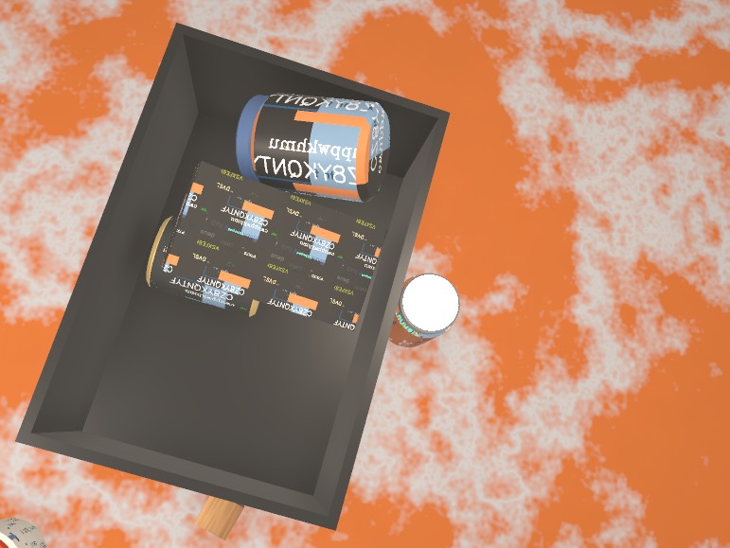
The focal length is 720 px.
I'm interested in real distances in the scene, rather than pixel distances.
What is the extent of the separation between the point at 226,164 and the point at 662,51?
1.853 feet

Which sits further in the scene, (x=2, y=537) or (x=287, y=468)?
(x=287, y=468)

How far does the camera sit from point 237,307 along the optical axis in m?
0.700

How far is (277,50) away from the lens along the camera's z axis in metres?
0.836

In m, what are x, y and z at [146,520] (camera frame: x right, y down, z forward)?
(-0.218, 0.245, 0.714)

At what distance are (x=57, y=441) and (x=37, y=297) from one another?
234 mm

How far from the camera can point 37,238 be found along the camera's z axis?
754mm

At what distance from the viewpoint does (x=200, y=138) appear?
2.618 feet

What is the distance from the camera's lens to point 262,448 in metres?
0.741

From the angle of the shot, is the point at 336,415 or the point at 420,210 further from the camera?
the point at 336,415

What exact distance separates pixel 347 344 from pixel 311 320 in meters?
0.047

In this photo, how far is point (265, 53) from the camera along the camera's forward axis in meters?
0.650

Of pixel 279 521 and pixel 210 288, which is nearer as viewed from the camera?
pixel 210 288

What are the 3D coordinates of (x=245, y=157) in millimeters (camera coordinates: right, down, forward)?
(-103, -101, 622)

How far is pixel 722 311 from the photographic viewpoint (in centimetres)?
85.0

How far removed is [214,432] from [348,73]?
43.4 cm

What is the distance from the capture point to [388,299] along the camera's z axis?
2.033 ft

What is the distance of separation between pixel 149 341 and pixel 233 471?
16.1 cm

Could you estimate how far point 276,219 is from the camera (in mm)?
623

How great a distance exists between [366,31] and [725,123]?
464mm

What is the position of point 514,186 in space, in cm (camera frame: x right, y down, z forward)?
(17.6, -10.2, 84.4)
